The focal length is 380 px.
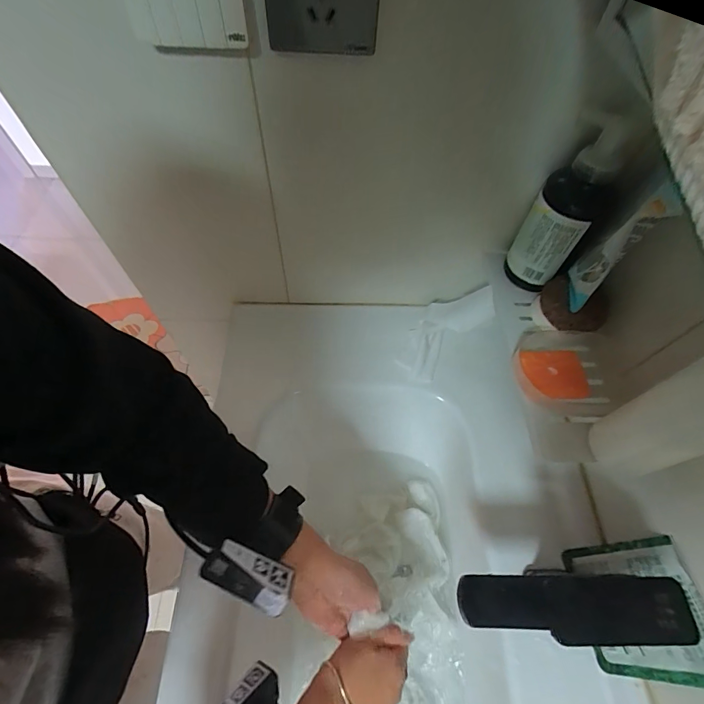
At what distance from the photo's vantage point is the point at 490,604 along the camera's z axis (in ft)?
1.045

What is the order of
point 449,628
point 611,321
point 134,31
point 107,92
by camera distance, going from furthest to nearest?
point 449,628, point 611,321, point 107,92, point 134,31

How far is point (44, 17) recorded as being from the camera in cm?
30.0

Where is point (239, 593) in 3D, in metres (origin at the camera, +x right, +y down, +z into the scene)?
(-0.085, 0.184, 0.289)

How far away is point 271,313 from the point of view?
22.98 inches

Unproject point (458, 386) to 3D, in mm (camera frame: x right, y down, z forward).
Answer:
(150, 48, 537)

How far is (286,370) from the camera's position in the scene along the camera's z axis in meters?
0.547

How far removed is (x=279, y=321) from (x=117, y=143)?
0.934 feet

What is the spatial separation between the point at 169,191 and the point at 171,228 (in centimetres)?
6.6

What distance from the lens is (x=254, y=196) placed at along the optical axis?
0.433 m

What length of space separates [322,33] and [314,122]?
0.158 metres

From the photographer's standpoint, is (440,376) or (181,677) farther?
(440,376)

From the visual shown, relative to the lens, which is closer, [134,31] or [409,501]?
[134,31]

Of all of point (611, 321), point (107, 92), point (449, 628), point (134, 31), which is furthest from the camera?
point (449, 628)

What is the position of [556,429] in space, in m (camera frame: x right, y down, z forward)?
(0.207, 0.079, 0.384)

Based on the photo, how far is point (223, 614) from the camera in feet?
1.342

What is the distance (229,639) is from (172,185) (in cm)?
51.2

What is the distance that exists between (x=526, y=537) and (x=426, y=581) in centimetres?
15.1

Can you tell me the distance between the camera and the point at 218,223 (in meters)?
0.493

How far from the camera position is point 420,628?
19.49 inches

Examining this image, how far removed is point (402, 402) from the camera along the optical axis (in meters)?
0.557

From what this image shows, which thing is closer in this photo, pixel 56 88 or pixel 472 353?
pixel 56 88

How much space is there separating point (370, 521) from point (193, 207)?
48.3 cm
